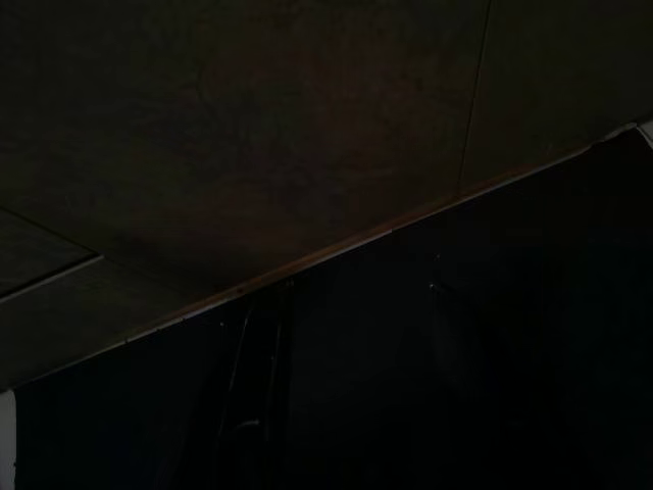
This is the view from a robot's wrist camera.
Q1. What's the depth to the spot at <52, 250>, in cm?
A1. 46.1

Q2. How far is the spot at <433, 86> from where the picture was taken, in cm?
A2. 41.3

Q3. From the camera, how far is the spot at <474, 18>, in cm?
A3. 35.7

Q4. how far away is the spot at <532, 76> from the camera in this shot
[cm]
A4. 45.4

